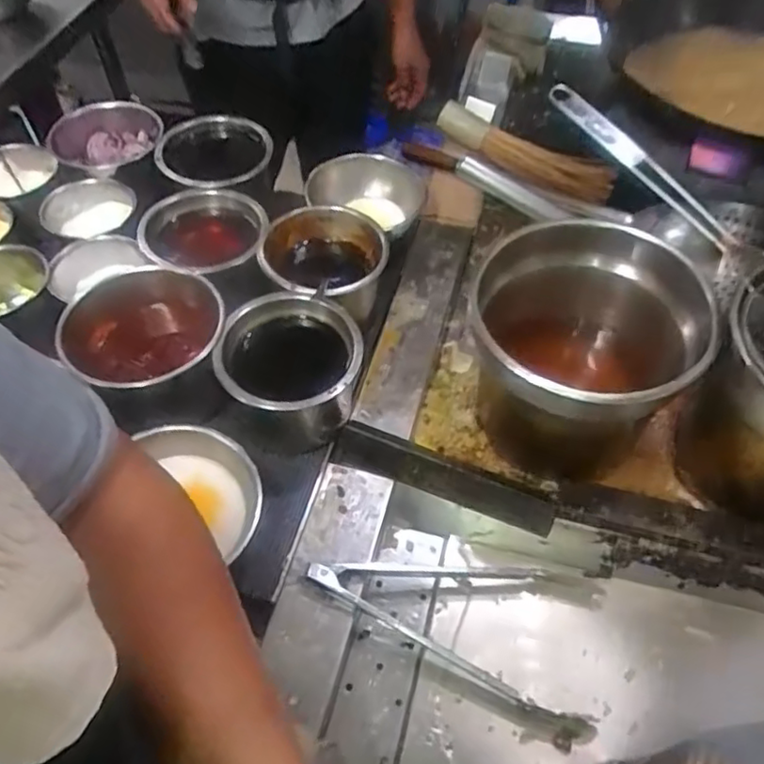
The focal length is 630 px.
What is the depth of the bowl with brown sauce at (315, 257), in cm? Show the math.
Edge pixels: (258, 253), (389, 253)
Real size ≈ 16.5 cm
Size in the image = 389 - 258 = 131 px
Depth = focal length · real size / size in the image = 630 · 16.5 / 131 = 79.4 cm
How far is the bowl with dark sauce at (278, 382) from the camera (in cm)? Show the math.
Edge pixels: (288, 292), (288, 451)
Real size ≈ 18.0 cm
Size in the image = 451 - 292 = 159 px
Depth = focal length · real size / size in the image = 630 · 18.0 / 159 = 71.3 cm
